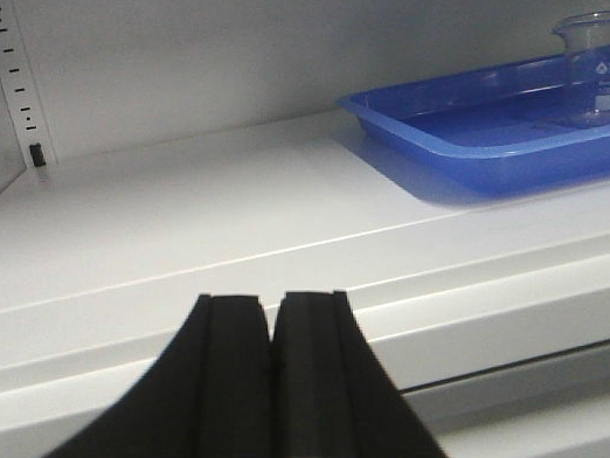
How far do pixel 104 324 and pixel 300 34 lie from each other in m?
0.437

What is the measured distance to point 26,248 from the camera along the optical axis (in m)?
0.351

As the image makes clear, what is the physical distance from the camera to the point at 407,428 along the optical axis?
0.257 ft

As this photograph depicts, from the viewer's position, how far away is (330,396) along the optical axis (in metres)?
0.084

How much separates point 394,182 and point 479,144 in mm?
95

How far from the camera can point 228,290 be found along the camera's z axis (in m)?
0.264

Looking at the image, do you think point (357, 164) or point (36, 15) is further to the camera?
point (36, 15)

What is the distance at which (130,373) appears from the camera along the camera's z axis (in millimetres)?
219

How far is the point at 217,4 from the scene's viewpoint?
0.571m

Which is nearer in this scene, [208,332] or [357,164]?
[208,332]

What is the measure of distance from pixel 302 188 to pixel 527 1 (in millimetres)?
426

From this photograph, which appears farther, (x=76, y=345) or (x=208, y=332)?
(x=76, y=345)

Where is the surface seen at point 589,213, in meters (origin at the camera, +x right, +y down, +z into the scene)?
(0.134, -0.008, 0.283)

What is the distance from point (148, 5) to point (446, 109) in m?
0.308

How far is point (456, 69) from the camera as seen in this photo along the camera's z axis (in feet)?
2.140

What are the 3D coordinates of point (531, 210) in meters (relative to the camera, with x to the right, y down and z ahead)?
(0.111, -0.009, 0.293)

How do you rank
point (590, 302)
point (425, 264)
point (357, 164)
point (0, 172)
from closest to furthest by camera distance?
point (590, 302) → point (425, 264) → point (357, 164) → point (0, 172)

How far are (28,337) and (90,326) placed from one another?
27 millimetres

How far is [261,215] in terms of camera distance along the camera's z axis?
1.143ft

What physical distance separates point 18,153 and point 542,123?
0.477 meters

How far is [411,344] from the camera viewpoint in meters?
0.226

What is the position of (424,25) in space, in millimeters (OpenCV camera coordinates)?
(131, -223, 627)

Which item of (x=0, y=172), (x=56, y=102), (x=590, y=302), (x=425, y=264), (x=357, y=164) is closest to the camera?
(x=590, y=302)
